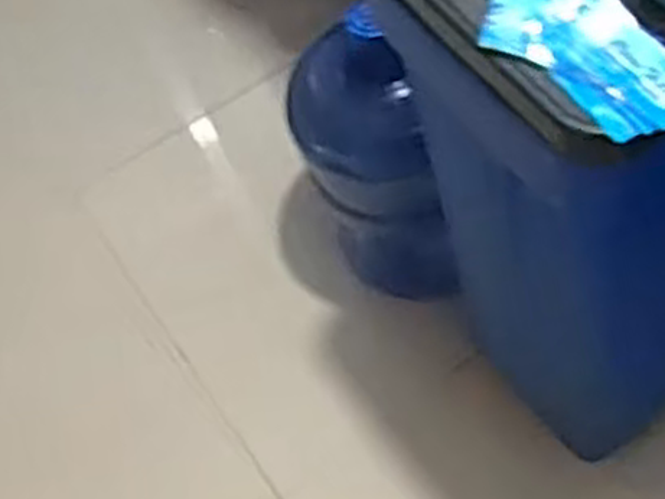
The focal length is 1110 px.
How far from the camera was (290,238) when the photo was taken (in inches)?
68.77

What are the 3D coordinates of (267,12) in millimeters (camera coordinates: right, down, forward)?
(-133, -518, 2475)

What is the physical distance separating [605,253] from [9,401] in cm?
114.1

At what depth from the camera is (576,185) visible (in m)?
0.905

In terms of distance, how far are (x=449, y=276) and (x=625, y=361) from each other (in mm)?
287

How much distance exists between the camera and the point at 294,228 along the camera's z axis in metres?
1.738

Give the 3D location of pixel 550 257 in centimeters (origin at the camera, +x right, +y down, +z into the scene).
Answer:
(20.8, 0.8, 104.9)

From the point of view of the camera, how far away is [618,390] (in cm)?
137.1

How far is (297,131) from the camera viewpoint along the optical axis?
1.434m

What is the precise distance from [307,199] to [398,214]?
10.61 inches

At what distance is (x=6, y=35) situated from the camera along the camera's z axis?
2098mm

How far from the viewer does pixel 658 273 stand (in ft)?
3.864

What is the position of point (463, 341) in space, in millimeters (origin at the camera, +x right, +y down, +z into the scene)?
(194, 134, 1634)

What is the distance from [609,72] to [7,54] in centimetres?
154.5

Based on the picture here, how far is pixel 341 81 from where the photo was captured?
138.6 cm

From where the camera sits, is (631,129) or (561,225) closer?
(631,129)

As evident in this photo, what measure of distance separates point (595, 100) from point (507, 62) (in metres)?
0.077

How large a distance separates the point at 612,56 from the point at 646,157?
0.158m

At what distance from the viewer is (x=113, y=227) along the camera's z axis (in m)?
1.936
